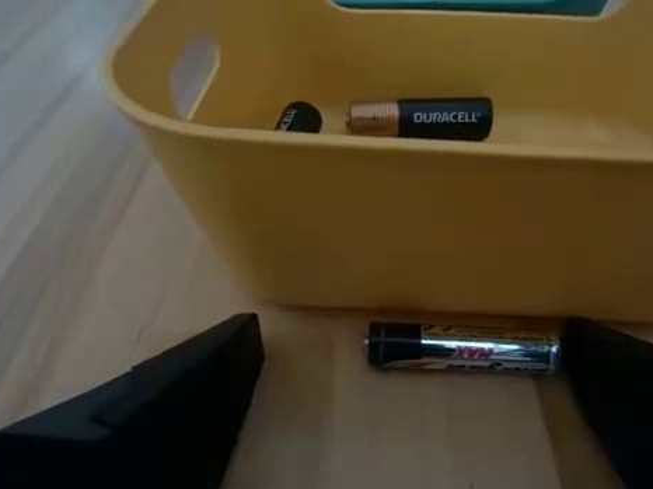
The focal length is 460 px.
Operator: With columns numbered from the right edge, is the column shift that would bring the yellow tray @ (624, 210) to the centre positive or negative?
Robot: Positive
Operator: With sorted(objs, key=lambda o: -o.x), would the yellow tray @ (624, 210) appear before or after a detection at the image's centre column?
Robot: Before
